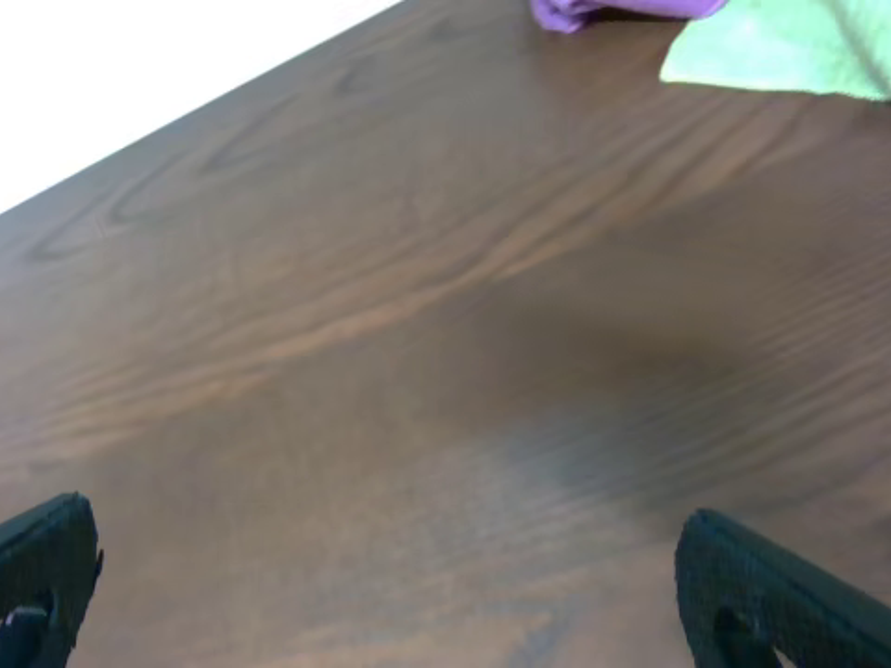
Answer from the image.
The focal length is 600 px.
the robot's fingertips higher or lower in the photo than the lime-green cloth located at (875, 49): lower
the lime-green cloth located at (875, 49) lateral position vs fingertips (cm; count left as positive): -25.7
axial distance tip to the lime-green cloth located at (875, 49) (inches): 11.0
